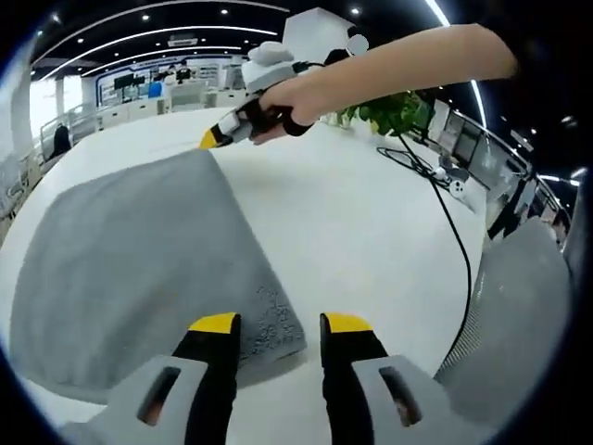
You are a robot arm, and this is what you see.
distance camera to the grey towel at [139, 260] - 6 inches
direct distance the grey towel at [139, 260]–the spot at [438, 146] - 150 inches
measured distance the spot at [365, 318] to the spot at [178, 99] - 112 inches
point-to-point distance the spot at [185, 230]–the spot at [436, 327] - 11 inches
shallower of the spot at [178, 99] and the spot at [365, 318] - The spot at [365, 318]
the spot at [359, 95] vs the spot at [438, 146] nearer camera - The spot at [359, 95]
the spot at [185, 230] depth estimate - 7 inches
